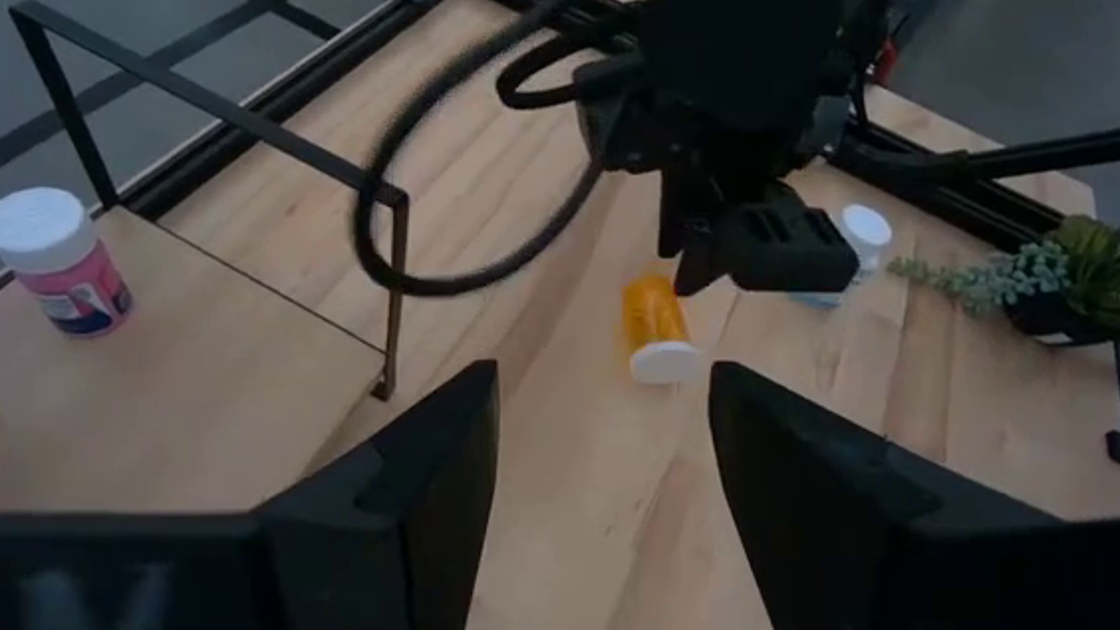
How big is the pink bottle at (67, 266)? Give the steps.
Real size ≈ 8.2 cm
Endpoints: (13, 193), (114, 328)
Size in the image = √((114 − 13)² + (328 − 193)²) = 169 px
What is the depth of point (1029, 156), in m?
0.564
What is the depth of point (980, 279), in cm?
57.0
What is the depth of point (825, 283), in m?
0.269
